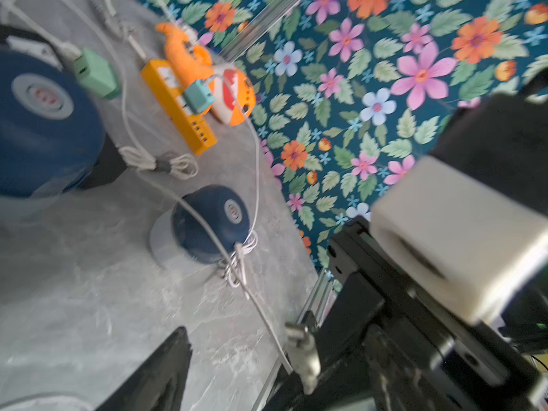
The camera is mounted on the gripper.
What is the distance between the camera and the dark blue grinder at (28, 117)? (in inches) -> About 5.9 inches.
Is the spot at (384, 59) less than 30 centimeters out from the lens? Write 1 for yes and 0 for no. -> 0
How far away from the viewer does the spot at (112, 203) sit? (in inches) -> 11.2 inches from the camera.
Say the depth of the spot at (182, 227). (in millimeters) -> About 261 millimeters.
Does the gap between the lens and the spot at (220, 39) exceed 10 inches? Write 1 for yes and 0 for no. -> 1
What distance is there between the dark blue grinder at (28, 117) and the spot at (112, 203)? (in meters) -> Best guess: 0.151 meters.
